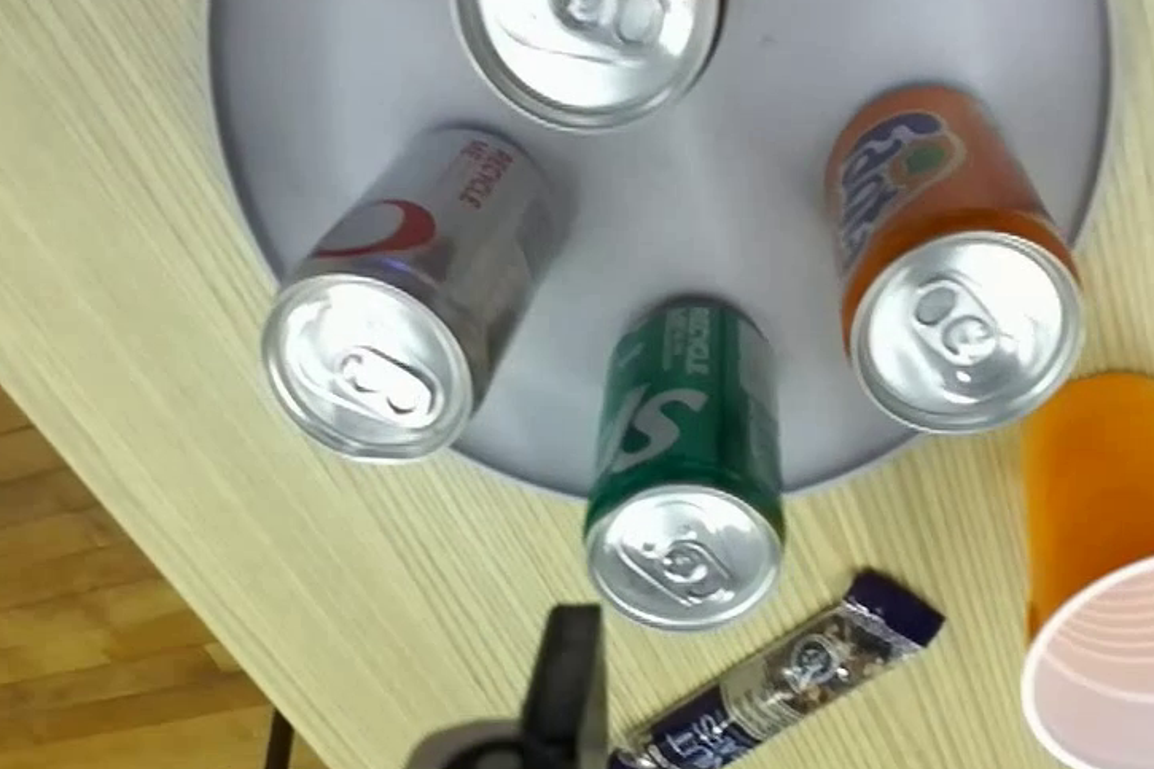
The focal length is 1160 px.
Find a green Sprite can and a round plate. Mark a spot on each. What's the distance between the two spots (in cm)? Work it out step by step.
Green Sprite can: at (685, 495), depth ≈ 30.6 cm
Round plate: at (339, 66), depth ≈ 34.4 cm
Difference in the image plane ≈ 16.4 cm
Depth difference = 34.4 - 30.6 = 3.8 cm
Straight-line distance = sqrt(difference in the image plane^2 + depth difference^2) = sqrt(16.4^2 + 3.8^2) = 16.8 cm
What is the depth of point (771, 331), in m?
0.389
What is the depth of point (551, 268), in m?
0.380
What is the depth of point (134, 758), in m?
1.662
